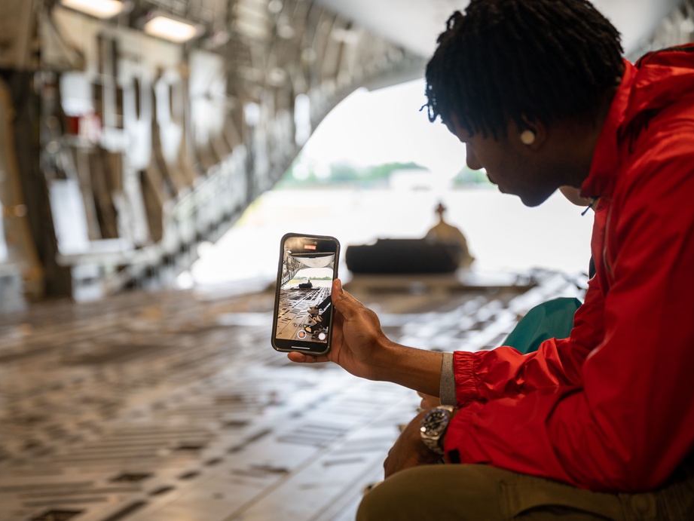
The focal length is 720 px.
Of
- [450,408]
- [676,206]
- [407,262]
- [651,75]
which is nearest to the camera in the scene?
[676,206]

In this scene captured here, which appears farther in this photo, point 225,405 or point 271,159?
point 271,159

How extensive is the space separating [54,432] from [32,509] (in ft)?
3.33

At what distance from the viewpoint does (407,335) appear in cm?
587

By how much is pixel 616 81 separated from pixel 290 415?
2.92 metres

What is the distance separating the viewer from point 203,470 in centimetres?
285

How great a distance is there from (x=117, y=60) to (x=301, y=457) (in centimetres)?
970

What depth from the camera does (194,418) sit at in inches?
144

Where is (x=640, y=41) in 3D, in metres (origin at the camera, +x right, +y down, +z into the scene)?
(1.94, -1.45, 4.74)

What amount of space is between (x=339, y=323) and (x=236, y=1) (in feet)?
43.2

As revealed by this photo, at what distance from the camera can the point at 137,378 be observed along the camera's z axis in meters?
4.63

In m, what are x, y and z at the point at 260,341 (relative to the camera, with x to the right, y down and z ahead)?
(-0.71, 0.67, 5.89)

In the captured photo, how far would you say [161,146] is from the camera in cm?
1224

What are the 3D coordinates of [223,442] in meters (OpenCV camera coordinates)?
(-0.56, 0.82, 3.24)

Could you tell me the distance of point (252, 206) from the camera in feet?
50.9

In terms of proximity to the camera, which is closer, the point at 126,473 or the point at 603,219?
the point at 603,219

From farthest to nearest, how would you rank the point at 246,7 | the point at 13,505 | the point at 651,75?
the point at 246,7
the point at 13,505
the point at 651,75

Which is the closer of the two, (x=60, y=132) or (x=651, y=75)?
(x=651, y=75)

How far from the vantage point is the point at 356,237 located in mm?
21092

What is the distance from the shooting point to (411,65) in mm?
23848

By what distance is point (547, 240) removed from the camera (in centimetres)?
1655

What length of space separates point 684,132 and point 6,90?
32.9 feet

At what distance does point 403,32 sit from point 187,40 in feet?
24.7
